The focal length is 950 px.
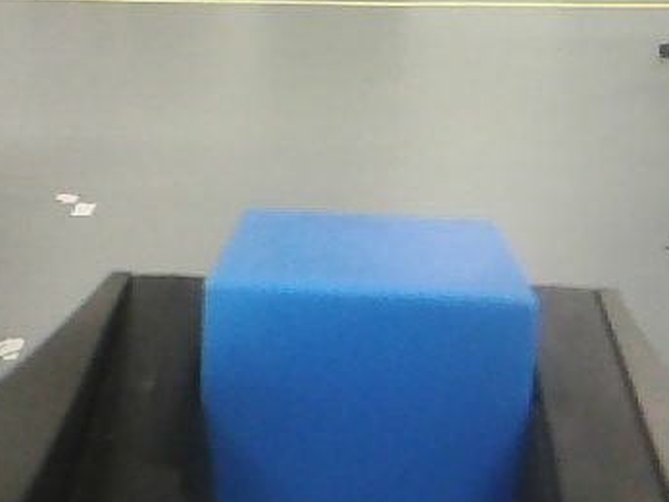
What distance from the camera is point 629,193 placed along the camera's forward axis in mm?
2380

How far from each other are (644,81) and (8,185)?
2031 mm

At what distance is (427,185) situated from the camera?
2.421 metres

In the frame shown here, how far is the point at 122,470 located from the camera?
3.46 inches

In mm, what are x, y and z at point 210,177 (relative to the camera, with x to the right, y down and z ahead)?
(-323, -191, 2467)

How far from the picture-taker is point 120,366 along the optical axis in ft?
0.320

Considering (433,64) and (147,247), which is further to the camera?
(433,64)

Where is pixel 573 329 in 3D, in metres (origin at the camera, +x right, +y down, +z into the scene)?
(0.026, 0.008, 0.104)

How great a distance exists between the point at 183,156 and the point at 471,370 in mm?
2540

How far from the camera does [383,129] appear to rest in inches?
107.96

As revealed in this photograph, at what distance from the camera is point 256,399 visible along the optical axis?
0.097 m

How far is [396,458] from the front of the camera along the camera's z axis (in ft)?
0.325

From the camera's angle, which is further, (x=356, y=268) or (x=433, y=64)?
(x=433, y=64)

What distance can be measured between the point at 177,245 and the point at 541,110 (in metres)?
1.305

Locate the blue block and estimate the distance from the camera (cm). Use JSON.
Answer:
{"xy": [368, 426], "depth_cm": 9.8}

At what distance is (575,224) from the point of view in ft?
7.356

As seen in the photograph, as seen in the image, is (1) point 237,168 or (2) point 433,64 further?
(2) point 433,64

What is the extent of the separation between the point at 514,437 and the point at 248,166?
8.050 ft
